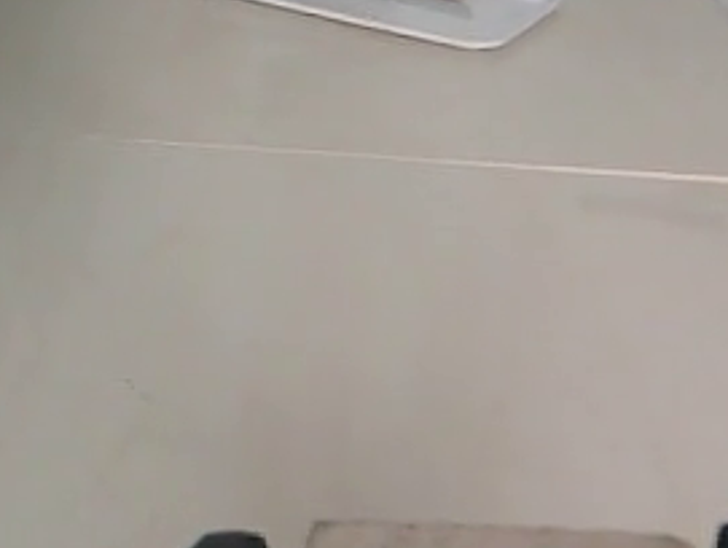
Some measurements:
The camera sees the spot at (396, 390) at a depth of 579 millimeters.
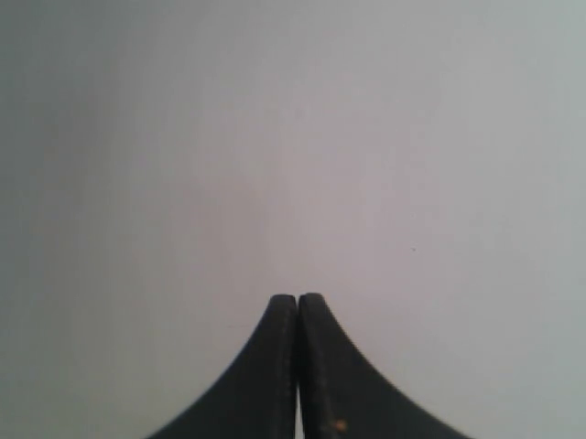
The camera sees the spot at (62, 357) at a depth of 795 millimeters.
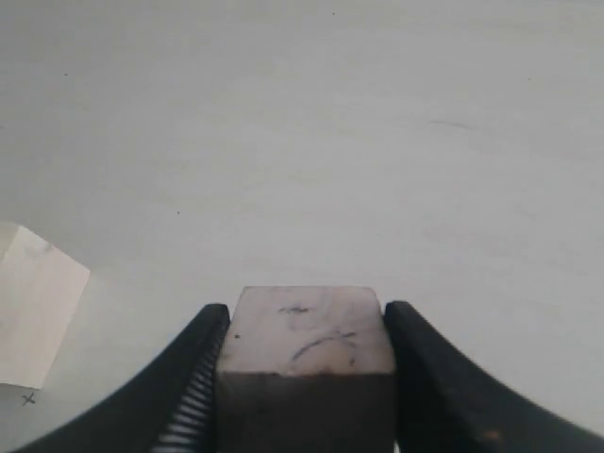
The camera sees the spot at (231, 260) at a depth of 324 millimeters.
